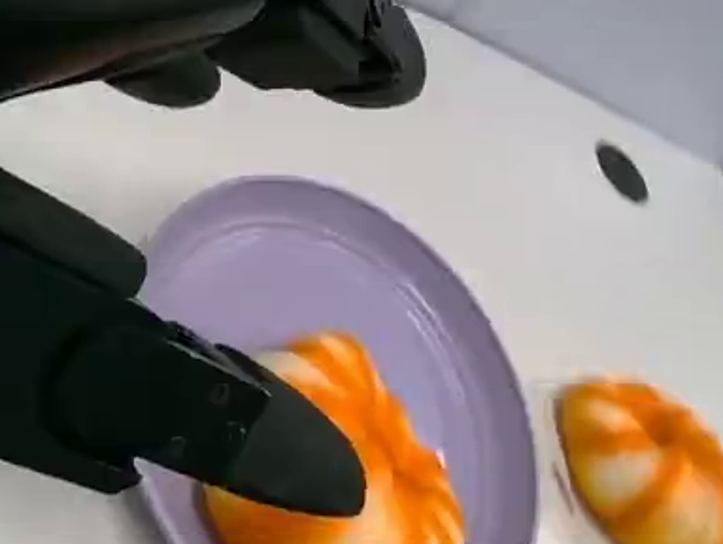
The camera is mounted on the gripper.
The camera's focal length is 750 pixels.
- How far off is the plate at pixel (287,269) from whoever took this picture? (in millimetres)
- The plate at pixel (287,269) sits about 346 mm away.
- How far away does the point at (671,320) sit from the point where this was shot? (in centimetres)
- Roughly 54.6 cm from the viewpoint.
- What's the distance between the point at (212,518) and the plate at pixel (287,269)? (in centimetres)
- Somewhere around 12.3 cm.
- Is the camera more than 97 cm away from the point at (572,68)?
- no
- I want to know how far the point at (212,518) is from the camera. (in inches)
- Close to 10.3 in.
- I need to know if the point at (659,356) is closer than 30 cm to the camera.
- no
